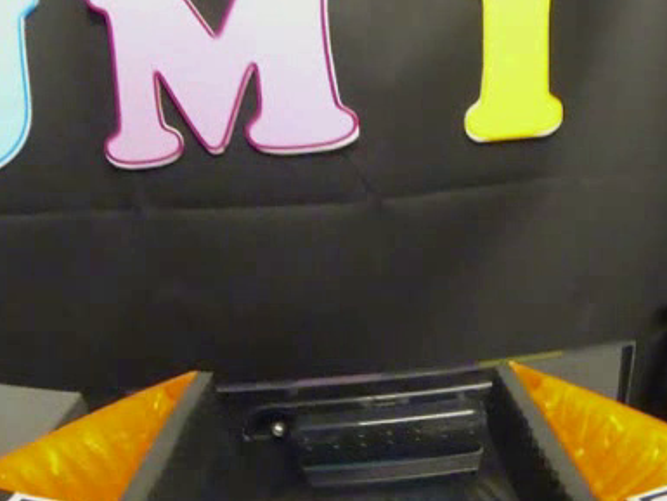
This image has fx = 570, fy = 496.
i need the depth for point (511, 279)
83.4 centimetres
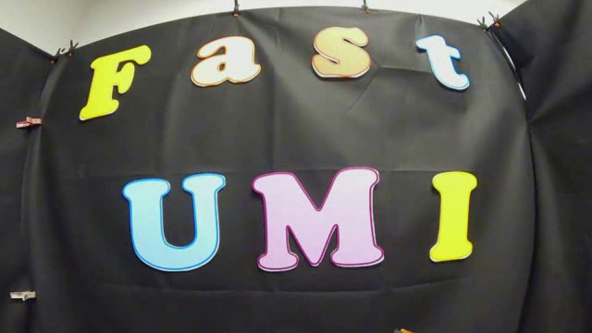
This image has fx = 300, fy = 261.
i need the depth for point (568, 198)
67.4 centimetres
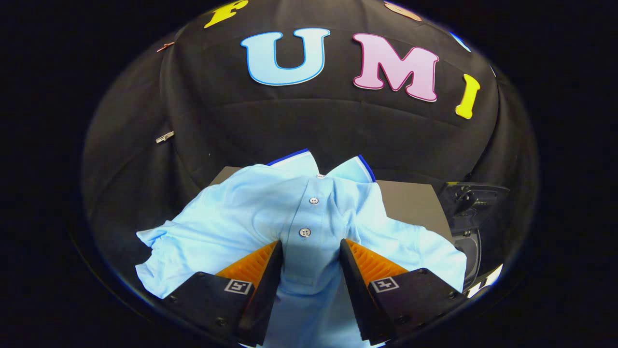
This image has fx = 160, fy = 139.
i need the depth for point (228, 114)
56.8 centimetres
